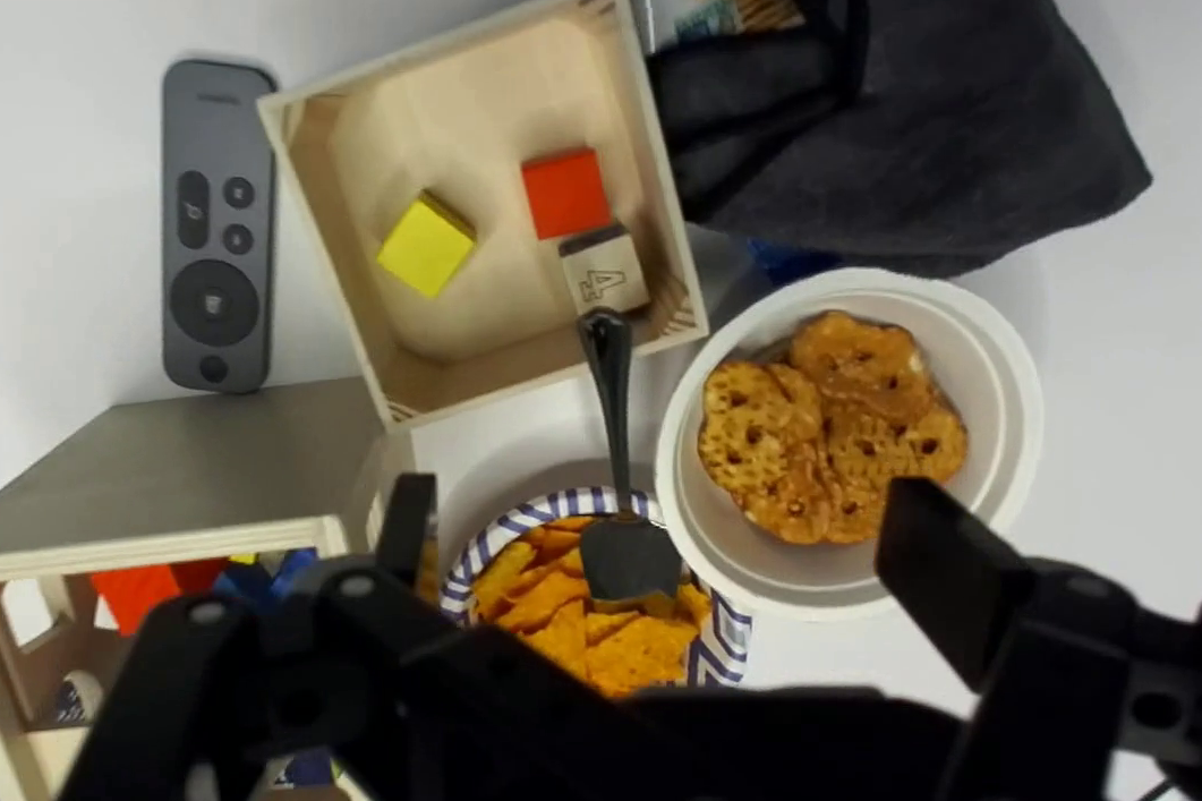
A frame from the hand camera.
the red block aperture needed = 3.0cm
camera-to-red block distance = 32.6cm
